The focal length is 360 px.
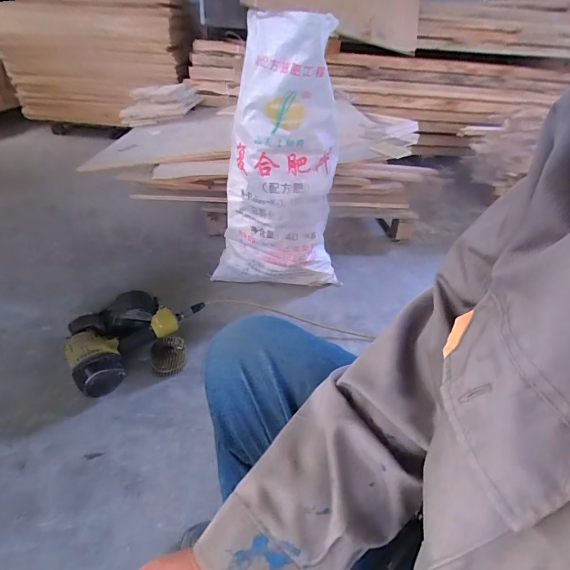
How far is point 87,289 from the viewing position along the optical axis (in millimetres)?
1286

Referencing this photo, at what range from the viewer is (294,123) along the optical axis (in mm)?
979

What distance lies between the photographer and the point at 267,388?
1.420 feet

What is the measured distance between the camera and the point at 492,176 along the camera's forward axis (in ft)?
6.550

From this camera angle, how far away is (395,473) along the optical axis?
0.285m

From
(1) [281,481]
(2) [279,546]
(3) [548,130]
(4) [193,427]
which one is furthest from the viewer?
(4) [193,427]

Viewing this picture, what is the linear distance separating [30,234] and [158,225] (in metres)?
0.567

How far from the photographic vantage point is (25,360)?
3.349 feet

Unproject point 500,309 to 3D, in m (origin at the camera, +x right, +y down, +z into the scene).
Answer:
(0.127, 0.014, 0.212)

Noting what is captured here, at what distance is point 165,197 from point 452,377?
1.504 m

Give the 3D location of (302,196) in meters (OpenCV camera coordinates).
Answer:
(0.053, -0.266, 1.078)

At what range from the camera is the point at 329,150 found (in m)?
1.123

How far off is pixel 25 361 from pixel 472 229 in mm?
1174

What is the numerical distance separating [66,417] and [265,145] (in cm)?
86.3

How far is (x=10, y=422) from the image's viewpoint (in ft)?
2.842

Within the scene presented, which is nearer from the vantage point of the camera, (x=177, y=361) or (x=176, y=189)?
(x=177, y=361)

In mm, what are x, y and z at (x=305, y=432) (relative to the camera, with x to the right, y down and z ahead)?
(20, 137, 336)

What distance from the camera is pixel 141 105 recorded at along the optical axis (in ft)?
5.995

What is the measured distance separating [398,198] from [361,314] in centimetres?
62.0

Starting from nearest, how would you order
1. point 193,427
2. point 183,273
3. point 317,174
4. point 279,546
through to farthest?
point 279,546 < point 193,427 < point 317,174 < point 183,273

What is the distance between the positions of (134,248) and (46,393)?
70.1 cm

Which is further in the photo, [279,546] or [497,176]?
[497,176]

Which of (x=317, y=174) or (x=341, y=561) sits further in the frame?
(x=317, y=174)
